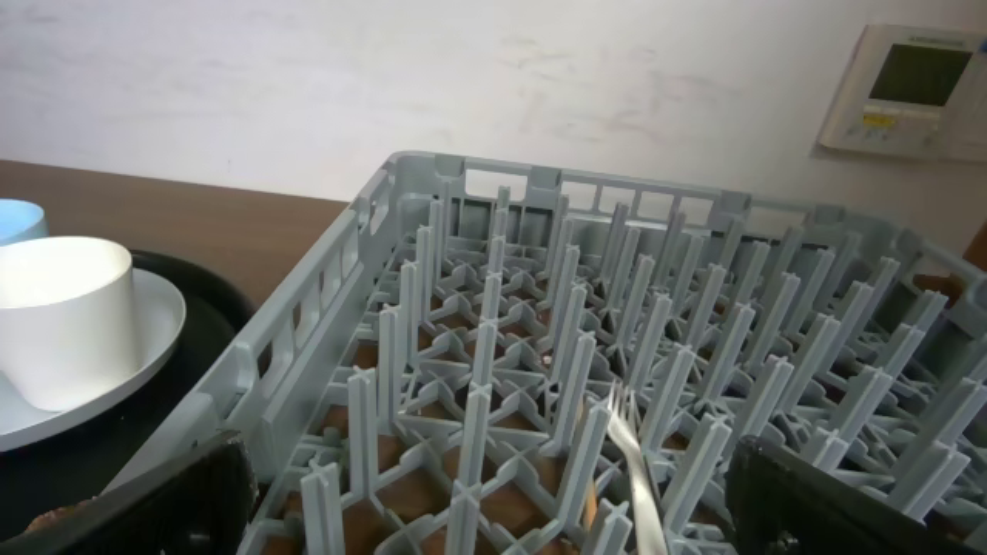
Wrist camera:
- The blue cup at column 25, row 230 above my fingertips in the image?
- Yes.
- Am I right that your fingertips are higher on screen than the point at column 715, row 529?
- Yes.
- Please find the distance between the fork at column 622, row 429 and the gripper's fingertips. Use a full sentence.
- From the fingertips, the distance to the fork at column 622, row 429 comes to 0.231 m.
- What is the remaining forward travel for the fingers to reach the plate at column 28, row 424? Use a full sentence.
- Along the gripper's pointing direction, the plate at column 28, row 424 lies ahead of the fingertips by 0.142 m.
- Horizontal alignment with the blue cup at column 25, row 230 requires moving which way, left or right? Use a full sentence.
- Compared with the jaws, the blue cup at column 25, row 230 is off to the left.
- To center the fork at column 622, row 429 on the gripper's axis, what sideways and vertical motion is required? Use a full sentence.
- The sideways and vertical offset from the gripper's axis to the fork at column 622, row 429 is 0.080 m right and 0.139 m down.
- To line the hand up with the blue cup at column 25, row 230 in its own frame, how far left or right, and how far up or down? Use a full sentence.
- The in-plane displacement from the gripper axis to the blue cup at column 25, row 230 amounts to 0.283 m left and 0.029 m down.
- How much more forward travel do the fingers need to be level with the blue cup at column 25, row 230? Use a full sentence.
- In the pointing direction, the distance still to close between the jaws and the blue cup at column 25, row 230 is 0.212 m.
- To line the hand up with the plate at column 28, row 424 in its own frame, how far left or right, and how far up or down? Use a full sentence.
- To center the plate at column 28, row 424 on the tool axis, the gripper moves 0.256 m left and 0.118 m down.
